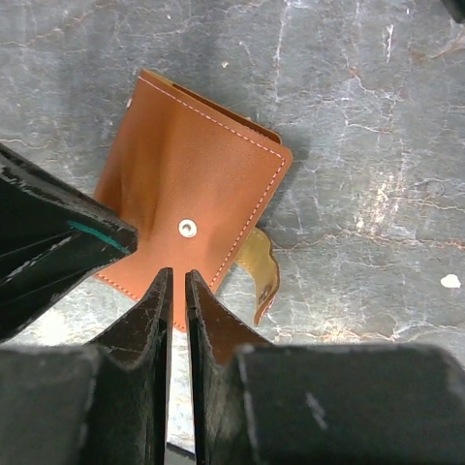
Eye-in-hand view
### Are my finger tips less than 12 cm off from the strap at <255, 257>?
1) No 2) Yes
2

